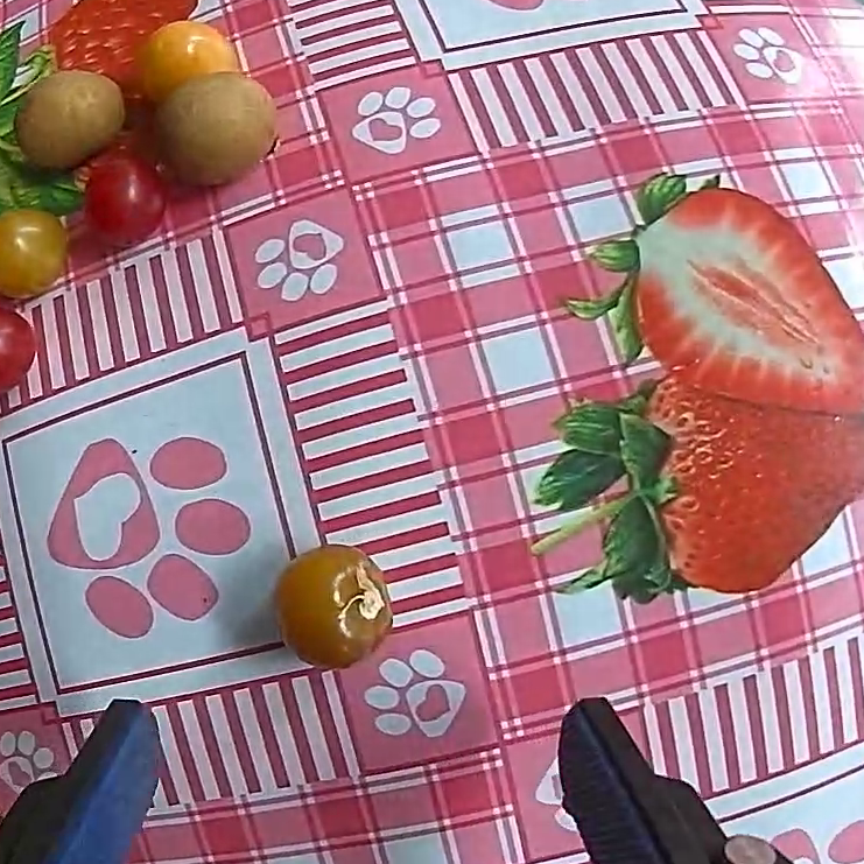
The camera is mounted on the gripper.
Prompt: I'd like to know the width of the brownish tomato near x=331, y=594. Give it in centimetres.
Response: About 2.1 cm

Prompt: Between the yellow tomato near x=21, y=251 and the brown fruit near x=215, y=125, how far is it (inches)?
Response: About 2.1 in

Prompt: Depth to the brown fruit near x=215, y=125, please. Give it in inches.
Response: About 5.0 in

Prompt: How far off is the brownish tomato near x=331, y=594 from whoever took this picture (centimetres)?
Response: About 12.6 cm

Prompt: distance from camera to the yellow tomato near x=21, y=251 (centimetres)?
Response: About 14.2 cm

